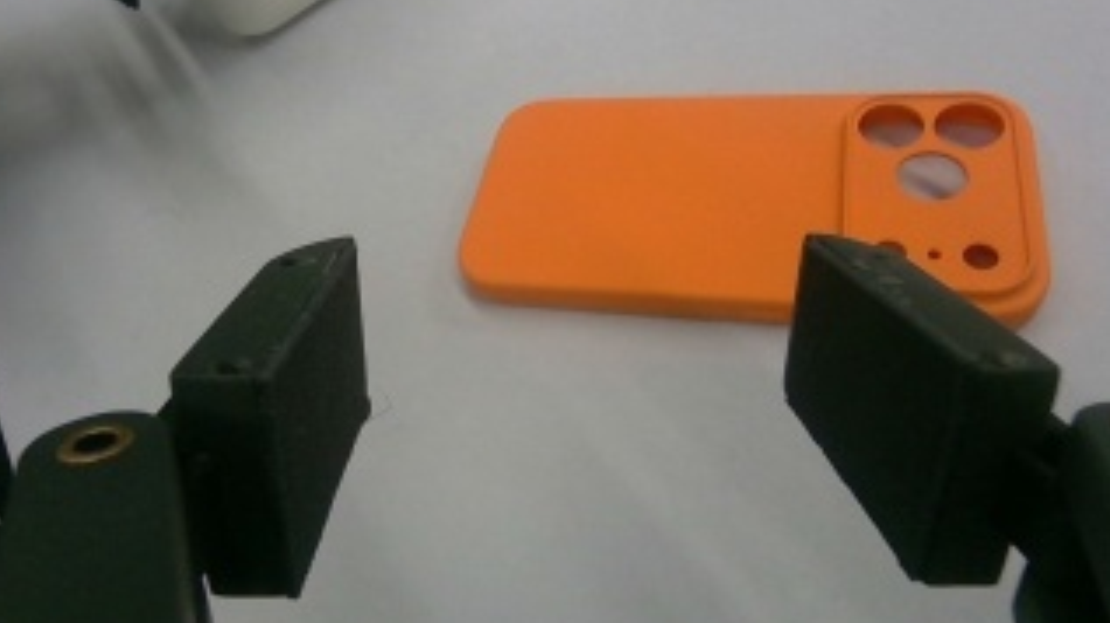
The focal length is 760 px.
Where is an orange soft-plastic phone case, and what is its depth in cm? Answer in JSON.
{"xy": [653, 201], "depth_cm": 21.8}
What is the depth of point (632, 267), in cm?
20.8
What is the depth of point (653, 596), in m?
0.171
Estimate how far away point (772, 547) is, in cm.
17.0
